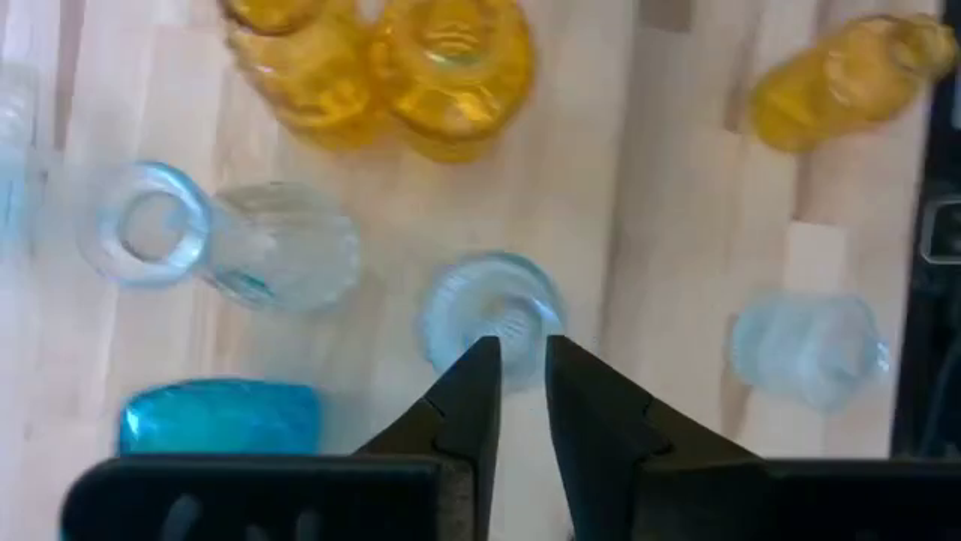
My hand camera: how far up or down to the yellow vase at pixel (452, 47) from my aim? The up/down move of the end effector in its own frame that lines it up with the yellow vase at pixel (452, 47) is 7.4 centimetres up.
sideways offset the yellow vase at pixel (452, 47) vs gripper I need to move sideways to line up with the yellow vase at pixel (452, 47), and the move is 2.2 centimetres to the left.
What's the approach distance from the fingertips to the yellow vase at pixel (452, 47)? Moving straight along its axis, the tool tip reaches the level of the yellow vase at pixel (452, 47) after 10.5 centimetres.
